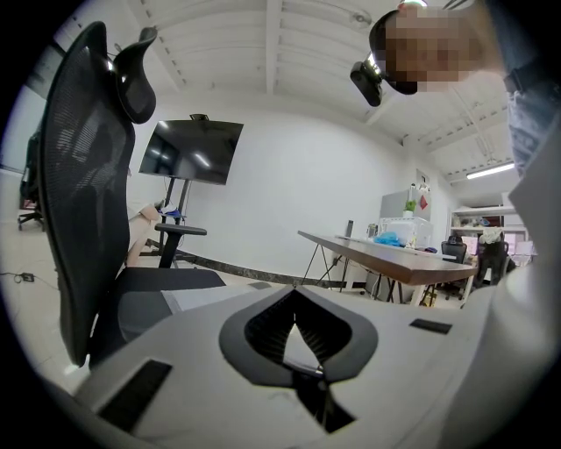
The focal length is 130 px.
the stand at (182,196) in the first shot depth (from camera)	1.18 m
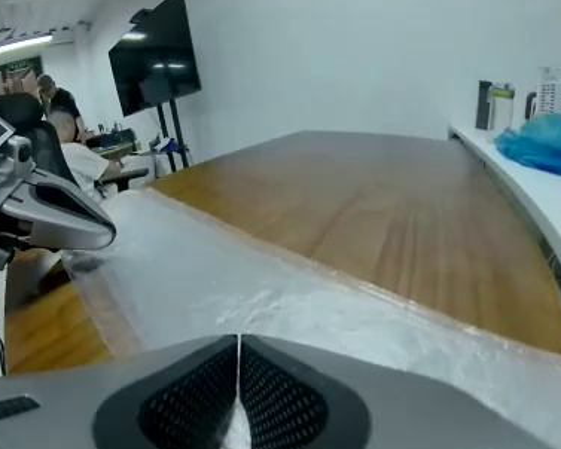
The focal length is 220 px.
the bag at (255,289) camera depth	0.15 m
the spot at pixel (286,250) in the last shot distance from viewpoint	0.19 m
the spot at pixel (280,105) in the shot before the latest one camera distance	1.56 m
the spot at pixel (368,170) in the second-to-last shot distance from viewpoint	1.71 m
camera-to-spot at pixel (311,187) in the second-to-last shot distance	1.60 m
